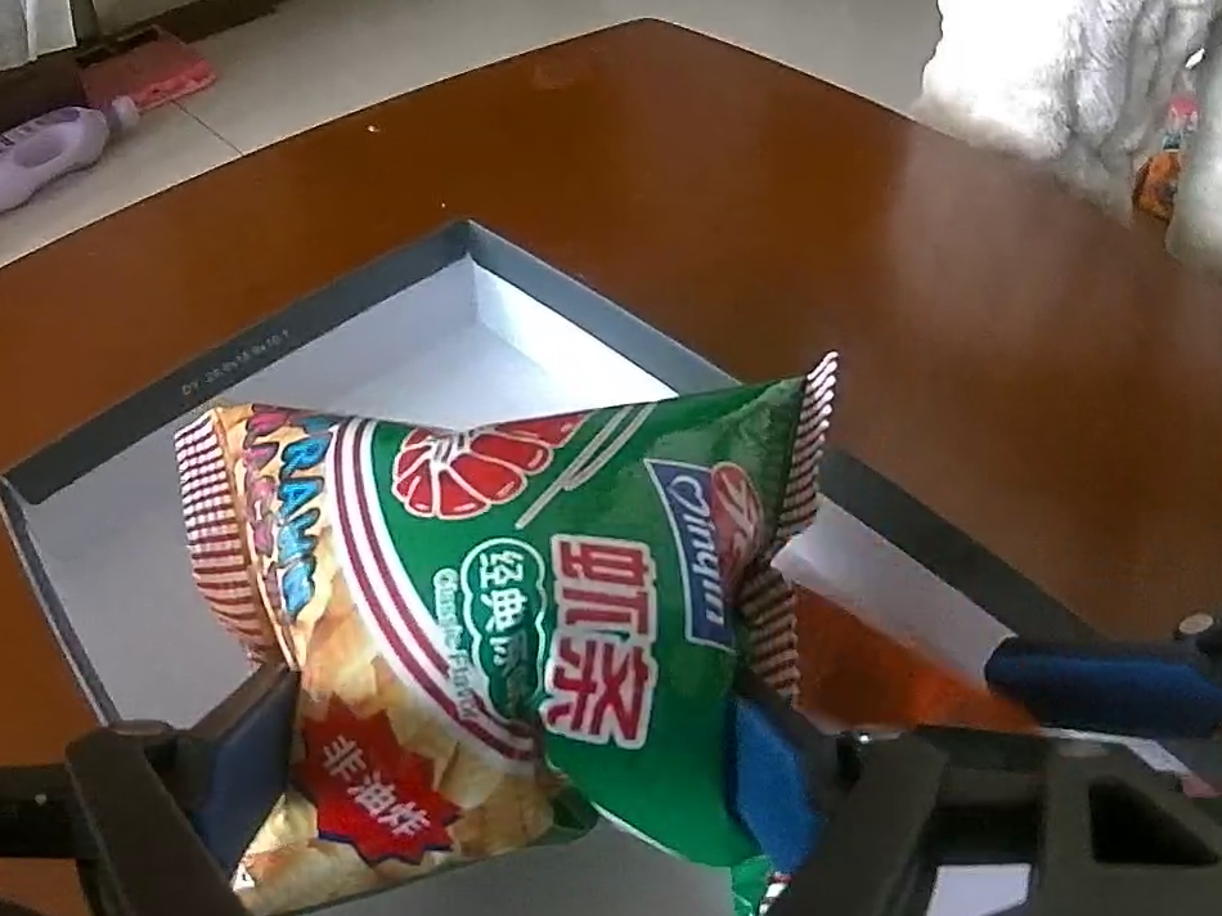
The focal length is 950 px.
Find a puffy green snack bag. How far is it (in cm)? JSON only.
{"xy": [501, 606], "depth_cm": 11.8}
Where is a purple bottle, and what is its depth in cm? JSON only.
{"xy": [58, 142], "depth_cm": 147.0}
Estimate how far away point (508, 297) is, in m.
0.30
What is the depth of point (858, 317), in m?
0.33
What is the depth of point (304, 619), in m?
0.13
